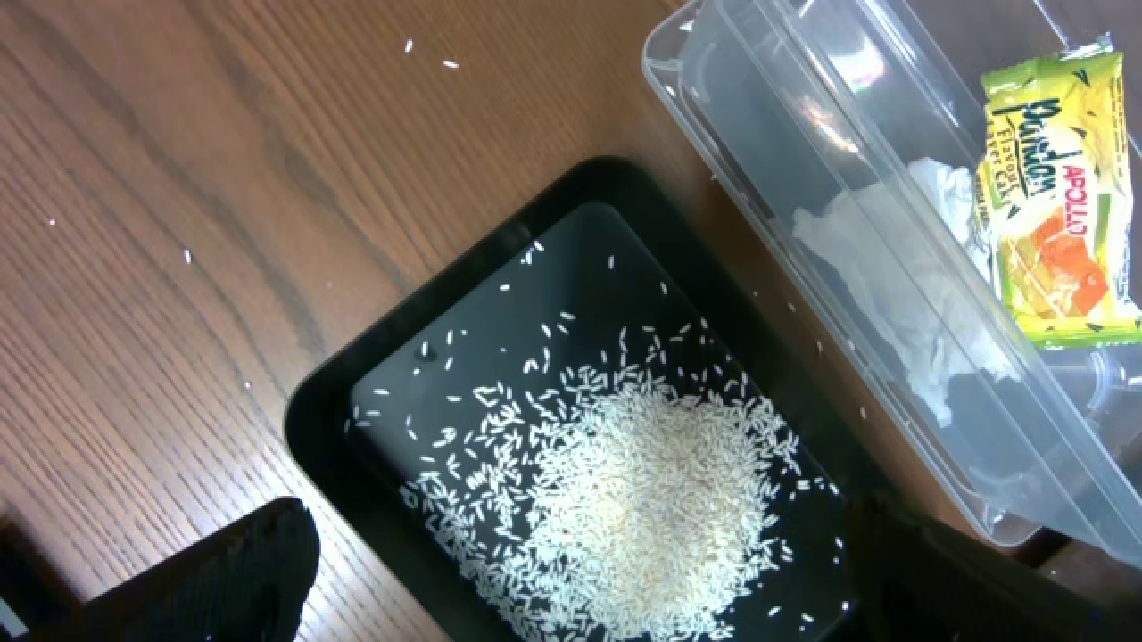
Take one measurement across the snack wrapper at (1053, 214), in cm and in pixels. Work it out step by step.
True size ≈ 13.0 cm
Opposite edges: (1042, 59), (1064, 345)
Apparent size = √((1064 − 1042)² + (345 − 59)²) = 287 px
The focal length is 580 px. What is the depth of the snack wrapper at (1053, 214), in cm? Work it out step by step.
Depth = focal length × true size ÷ apparent size = 580 × 13.0 ÷ 287 = 26.3 cm
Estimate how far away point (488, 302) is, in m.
0.276
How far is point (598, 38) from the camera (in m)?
0.292
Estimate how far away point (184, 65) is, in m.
0.265
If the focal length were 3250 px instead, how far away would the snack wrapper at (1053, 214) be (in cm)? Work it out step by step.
Depth = focal length × true size ÷ apparent size = 3250 × 13.0 ÷ 287 = 147.2 cm
